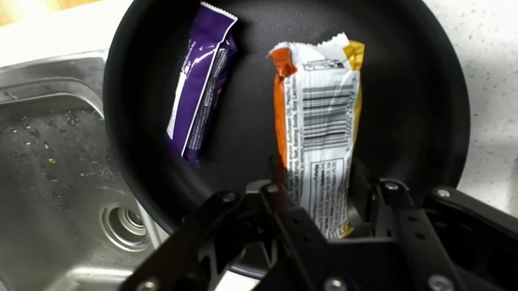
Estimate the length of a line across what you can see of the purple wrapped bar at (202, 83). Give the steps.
Physical size ≈ 3.8 cm
Endpoints: (179, 76), (221, 90)
Size in pixels = √((221 − 179)² + (90 − 76)²) = 44 px
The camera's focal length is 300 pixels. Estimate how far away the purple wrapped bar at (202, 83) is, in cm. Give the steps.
Depth = focal length × physical size / size in pixels = 300 × 3.8 / 44 = 25.9 cm
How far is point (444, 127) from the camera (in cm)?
20.1
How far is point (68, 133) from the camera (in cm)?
52.2
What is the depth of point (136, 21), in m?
0.222
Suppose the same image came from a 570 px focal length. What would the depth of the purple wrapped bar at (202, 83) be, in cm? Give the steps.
Depth = focal length × physical size / size in pixels = 570 × 3.8 / 44 = 49.2 cm
